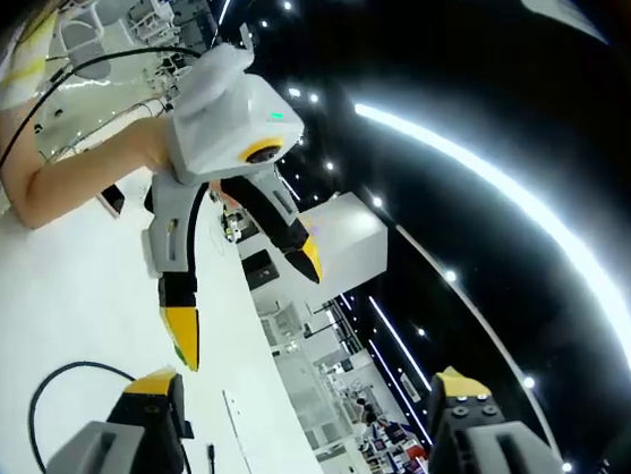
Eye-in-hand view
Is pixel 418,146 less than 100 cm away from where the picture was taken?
No
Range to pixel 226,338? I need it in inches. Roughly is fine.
31 in
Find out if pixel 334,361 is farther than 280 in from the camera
No
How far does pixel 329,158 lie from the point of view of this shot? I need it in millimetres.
4740 mm
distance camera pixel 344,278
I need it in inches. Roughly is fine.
152 in
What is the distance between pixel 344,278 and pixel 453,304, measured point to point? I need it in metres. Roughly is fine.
1.85 m
